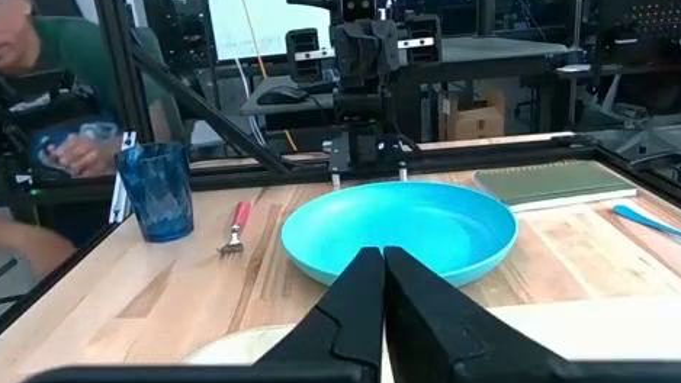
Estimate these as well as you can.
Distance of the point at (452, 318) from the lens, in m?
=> 0.071 m
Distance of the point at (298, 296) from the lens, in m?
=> 0.466 m
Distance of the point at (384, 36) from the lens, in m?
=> 0.539 m
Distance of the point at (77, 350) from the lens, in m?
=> 0.413 m
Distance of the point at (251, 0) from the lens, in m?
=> 3.108 m
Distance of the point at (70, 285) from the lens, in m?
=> 0.524 m
